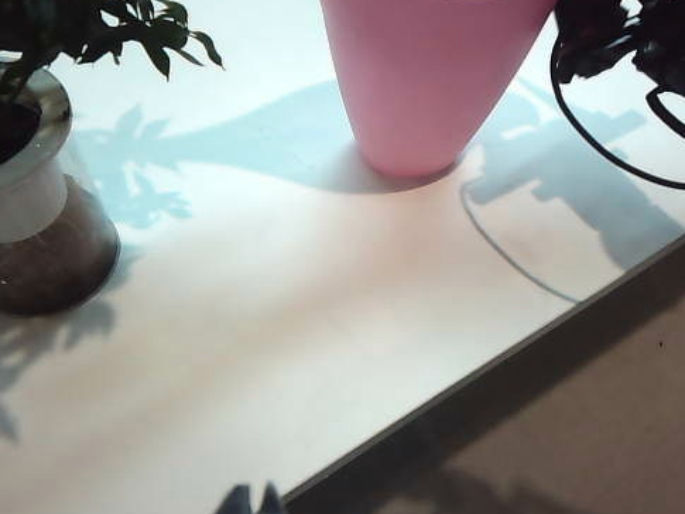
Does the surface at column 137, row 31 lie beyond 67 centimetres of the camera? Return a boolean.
false
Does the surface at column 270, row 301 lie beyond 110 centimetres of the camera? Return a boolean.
false
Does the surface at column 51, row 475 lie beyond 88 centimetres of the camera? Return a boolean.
false
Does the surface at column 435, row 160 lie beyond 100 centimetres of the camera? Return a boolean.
false
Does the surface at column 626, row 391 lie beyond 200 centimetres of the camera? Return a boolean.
false
